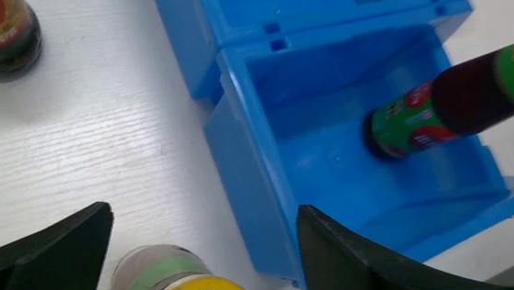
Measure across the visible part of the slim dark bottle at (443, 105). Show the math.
Actual size ≈ 4.6 cm
Edge pixels: (434, 79), (456, 138)
Size in the image = √((456 − 434)² + (138 − 79)²) = 63 px
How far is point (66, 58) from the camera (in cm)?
28.7
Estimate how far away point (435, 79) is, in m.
0.27
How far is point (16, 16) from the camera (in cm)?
22.6
